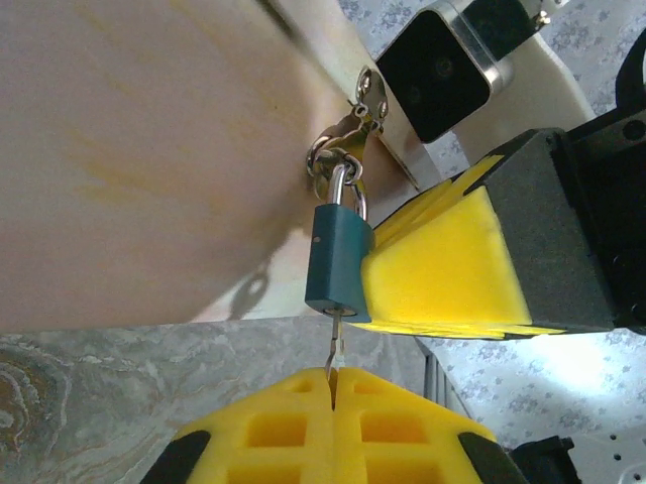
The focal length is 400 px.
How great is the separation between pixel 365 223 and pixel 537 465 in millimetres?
413

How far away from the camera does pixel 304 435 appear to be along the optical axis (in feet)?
0.235

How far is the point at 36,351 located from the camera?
0.526 ft

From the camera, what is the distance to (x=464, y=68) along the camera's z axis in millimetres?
146

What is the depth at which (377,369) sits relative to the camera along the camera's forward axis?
0.464 metres

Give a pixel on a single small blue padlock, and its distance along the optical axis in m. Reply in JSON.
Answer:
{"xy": [338, 260], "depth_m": 0.092}

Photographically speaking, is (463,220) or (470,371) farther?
(470,371)

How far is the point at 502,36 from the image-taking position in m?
0.141

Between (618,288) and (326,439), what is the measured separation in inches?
4.17

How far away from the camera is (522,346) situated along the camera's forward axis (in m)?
0.691

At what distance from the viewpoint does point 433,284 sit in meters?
0.094

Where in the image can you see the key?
(332,348)

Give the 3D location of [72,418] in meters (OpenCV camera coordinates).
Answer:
(-0.104, 0.072, 0.160)

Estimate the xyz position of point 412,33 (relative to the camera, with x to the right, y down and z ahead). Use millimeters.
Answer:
(32, -81, 151)

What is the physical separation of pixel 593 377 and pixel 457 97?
71.7 cm

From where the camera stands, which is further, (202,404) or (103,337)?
(202,404)

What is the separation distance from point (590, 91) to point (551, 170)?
61.4 cm

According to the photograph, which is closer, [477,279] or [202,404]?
[477,279]

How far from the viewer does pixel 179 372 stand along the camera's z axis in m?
0.217
